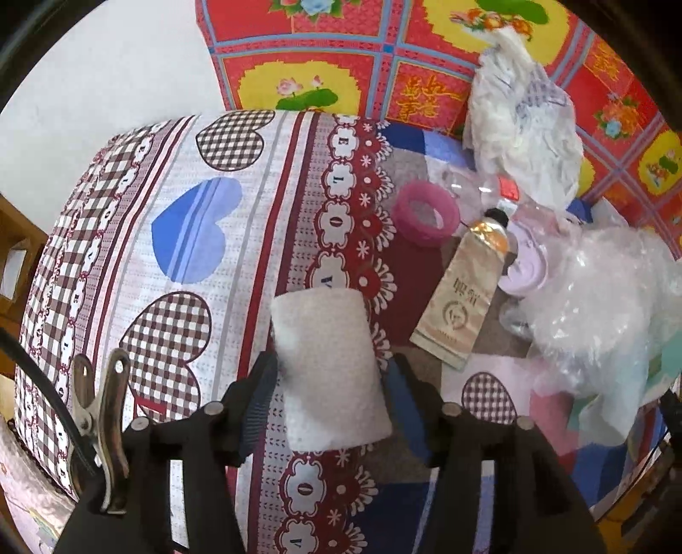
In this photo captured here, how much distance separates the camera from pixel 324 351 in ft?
0.410

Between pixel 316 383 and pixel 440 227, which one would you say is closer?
pixel 316 383

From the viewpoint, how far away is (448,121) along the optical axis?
200 millimetres

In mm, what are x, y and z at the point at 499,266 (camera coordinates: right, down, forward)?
(122, -17, 164)

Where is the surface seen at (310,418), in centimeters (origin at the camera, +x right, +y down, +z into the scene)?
(-1.0, 6.2, 11.7)

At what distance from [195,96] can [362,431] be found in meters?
0.320

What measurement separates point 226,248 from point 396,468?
0.172 m

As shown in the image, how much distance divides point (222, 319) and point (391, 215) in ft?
0.428

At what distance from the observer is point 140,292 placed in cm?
14.9

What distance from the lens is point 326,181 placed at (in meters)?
0.182

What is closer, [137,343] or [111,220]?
[137,343]

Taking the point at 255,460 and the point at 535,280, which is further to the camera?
the point at 535,280

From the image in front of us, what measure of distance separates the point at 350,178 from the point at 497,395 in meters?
0.185

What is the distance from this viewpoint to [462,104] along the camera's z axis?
0.176 metres

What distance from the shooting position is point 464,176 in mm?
195

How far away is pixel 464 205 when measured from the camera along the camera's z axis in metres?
0.184

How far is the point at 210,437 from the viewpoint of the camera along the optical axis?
6.8 cm
